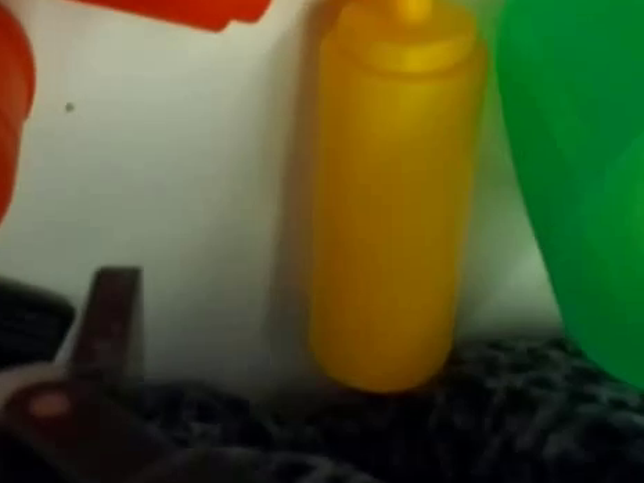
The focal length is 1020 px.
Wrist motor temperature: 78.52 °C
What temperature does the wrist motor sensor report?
78.52 °C
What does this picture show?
A yellow squeeze bottle on a white surface, with a green object to its right, red-orange objects at the upper left, dark parts at the lower left and a dark patterned fabric along the bottom.
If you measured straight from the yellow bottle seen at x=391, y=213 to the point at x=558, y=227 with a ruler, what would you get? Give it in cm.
4.6 cm.
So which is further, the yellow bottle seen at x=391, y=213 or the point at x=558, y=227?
The yellow bottle seen at x=391, y=213.
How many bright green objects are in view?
One
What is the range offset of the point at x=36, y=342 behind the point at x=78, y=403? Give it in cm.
14.5 cm.
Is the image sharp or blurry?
Blurry
